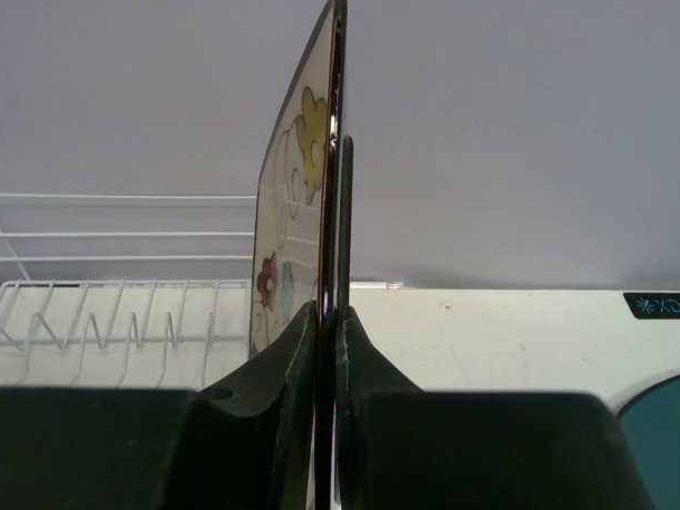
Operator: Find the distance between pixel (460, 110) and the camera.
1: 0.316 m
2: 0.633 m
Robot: 1
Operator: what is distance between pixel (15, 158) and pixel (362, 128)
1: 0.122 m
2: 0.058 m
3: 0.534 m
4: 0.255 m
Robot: 4
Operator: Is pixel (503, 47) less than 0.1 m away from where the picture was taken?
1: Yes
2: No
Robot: 2
